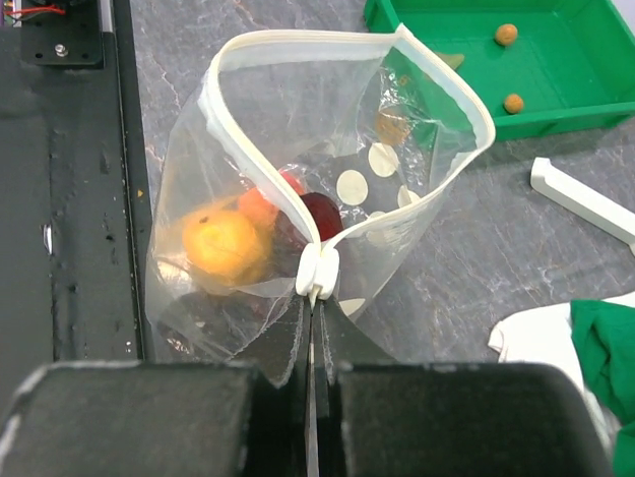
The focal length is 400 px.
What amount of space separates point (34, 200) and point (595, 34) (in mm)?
745

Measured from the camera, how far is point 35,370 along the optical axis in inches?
11.78

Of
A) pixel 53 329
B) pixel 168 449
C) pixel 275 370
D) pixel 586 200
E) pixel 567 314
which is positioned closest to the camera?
pixel 168 449

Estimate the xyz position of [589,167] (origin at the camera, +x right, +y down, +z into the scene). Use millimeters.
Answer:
(361, -94, 521)

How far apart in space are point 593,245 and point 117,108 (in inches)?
21.95

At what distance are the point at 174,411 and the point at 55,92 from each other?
453 millimetres

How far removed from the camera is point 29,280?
0.32 m

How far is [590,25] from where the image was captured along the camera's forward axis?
58.0cm

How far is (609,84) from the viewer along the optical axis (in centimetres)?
56.8

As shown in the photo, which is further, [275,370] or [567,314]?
[567,314]

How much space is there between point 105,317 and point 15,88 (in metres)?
0.24

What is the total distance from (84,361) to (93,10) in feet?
1.17

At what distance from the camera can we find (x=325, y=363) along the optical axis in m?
0.08

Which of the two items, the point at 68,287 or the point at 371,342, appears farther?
the point at 68,287

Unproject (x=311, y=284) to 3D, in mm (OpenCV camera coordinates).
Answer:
(-2, 14, 122)

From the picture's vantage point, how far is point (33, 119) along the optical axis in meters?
0.37

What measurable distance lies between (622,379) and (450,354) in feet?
0.53

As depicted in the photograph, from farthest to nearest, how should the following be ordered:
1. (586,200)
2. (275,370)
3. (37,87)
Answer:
(586,200), (37,87), (275,370)

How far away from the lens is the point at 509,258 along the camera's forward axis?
440mm

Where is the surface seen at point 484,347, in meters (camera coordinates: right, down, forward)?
(0.166, 0.109, 0.394)

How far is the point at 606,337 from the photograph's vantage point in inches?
15.31

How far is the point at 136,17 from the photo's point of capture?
0.44 metres

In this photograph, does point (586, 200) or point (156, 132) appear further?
point (586, 200)
